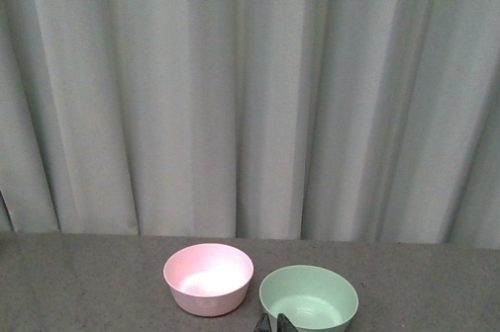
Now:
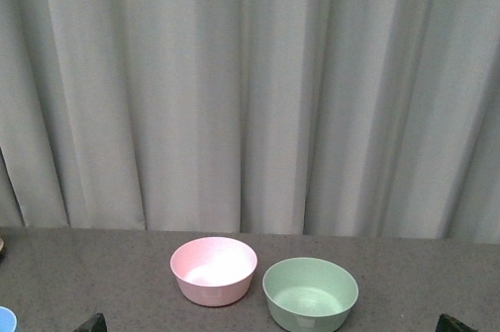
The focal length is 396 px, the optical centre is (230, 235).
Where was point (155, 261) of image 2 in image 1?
[149, 268]
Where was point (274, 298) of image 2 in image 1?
[271, 309]
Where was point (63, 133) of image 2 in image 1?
[53, 136]
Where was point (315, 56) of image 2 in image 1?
[313, 57]
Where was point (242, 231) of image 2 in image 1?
[237, 236]
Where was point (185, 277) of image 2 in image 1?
[179, 286]
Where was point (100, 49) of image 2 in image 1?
[89, 49]
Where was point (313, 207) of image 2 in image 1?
[310, 211]
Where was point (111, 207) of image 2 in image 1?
[103, 212]
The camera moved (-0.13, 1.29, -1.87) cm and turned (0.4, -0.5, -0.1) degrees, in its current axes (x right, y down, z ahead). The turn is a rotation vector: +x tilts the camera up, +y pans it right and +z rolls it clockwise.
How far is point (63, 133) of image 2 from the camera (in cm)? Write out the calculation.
Same point in image 1: (53, 136)
Lens distortion: small
Without the rotation = (53, 136) rotated by (-0.4, 0.5, 0.1) degrees = (58, 139)
Shift in y = 139 - 133 = 6 px, too small to triangulate
Depth ≈ 63.8 cm
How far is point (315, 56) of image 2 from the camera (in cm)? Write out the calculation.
Same point in image 1: (313, 57)
Lens distortion: small
Without the rotation = (313, 57) rotated by (-0.4, 0.5, 0.1) degrees = (317, 60)
Shift in y = 60 - 56 = 4 px, too small to triangulate
Depth ≈ 56.9 cm
